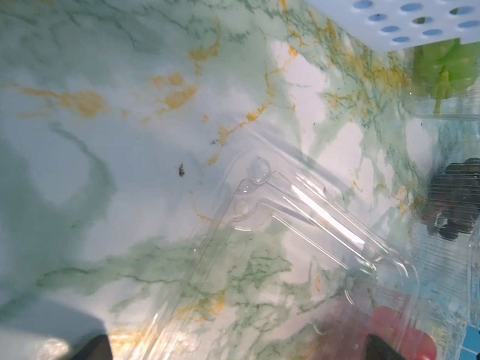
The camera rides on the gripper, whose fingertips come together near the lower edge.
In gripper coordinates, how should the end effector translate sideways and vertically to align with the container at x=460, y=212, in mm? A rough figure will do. Right 227 millimetres, then down 36 millimetres
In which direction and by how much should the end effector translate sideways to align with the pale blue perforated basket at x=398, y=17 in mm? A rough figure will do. Right 83 millimetres
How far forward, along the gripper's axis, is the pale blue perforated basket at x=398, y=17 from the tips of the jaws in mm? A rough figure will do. 91 millimetres
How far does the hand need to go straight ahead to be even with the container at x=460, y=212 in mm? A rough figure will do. 161 millimetres
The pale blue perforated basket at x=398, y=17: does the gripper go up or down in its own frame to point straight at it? Up
